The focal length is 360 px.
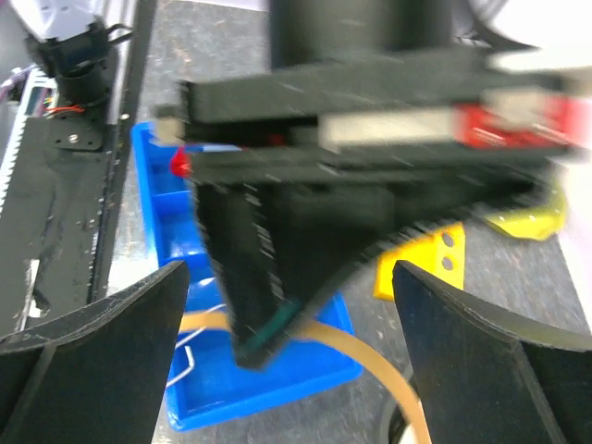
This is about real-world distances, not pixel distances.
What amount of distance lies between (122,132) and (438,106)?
1.805 ft

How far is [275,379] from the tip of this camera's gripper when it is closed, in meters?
0.329

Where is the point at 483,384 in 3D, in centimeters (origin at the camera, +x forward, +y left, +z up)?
(8.0, -4.2, -3.6)

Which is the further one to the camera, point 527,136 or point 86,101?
point 86,101

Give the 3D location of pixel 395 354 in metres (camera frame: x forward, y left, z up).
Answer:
(0.479, -0.134, -0.175)

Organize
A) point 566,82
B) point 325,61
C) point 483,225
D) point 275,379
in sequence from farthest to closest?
1. point 483,225
2. point 275,379
3. point 325,61
4. point 566,82

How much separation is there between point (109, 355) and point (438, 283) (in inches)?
3.77

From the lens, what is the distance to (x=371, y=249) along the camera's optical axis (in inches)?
4.18

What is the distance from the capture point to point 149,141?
457 millimetres

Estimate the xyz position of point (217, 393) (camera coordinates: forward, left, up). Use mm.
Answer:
(413, 88, -196)

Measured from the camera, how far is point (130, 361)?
98 millimetres

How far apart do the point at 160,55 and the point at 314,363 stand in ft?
1.771

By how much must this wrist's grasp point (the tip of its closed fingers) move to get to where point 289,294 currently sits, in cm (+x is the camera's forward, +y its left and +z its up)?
(-2.3, 0.0, -0.4)

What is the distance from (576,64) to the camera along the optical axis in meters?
0.063

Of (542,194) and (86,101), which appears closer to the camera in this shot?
(542,194)

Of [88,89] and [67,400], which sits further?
[88,89]

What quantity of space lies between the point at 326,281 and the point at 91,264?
422 millimetres

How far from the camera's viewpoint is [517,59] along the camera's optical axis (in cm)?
6.7

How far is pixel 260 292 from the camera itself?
0.131 meters

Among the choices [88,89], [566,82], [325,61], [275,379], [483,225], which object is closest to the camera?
[566,82]

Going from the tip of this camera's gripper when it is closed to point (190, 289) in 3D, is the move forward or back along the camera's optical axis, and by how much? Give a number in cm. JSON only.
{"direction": "forward", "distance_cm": 30.5}

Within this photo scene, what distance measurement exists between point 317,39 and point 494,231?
60.3 centimetres

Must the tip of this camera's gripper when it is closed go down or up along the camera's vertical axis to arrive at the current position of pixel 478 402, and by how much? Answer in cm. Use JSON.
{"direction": "down", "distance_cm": 2.1}

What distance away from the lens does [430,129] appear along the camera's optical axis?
0.075 metres

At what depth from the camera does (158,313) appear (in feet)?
0.387

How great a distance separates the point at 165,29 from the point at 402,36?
2.187 ft

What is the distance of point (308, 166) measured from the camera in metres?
0.097
